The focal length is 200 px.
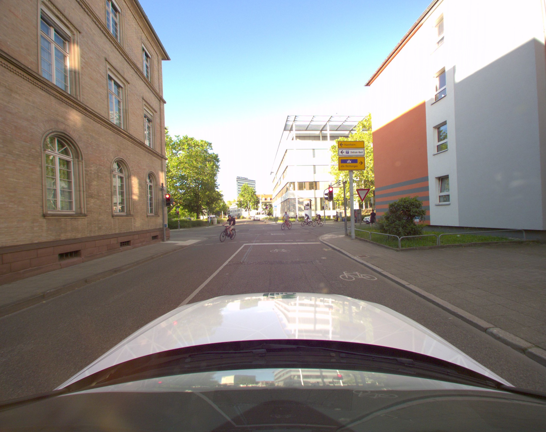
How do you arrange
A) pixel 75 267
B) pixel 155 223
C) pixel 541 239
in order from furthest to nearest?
pixel 155 223 > pixel 541 239 > pixel 75 267

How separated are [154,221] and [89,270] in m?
7.20

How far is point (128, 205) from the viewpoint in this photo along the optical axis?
1076 centimetres

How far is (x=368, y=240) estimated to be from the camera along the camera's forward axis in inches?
390

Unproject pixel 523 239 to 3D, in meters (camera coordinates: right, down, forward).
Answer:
(8.99, 0.90, 7.44)

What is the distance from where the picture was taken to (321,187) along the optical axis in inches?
1888

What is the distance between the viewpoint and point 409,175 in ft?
43.5

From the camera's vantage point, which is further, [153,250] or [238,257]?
[153,250]

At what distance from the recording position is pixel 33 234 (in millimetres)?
6009

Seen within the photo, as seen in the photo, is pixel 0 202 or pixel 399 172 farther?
pixel 399 172

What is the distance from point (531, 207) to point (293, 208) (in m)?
40.2

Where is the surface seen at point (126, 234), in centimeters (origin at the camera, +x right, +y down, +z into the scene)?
(-756, 95, 1025)

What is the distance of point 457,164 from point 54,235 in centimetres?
1685

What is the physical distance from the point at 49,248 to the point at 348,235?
13.4 meters

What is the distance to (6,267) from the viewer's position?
17.3ft

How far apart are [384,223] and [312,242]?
3886 millimetres

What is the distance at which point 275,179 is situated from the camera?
79095 mm

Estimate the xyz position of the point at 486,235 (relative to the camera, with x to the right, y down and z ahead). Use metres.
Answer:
(8.33, 0.81, 8.13)

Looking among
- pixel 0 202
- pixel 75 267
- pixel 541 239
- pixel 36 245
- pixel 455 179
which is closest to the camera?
pixel 0 202

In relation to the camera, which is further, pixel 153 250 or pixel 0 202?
pixel 153 250

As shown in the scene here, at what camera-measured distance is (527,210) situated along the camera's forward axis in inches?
298

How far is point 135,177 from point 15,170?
5735 mm

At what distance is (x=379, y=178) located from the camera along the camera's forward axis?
54.1 ft
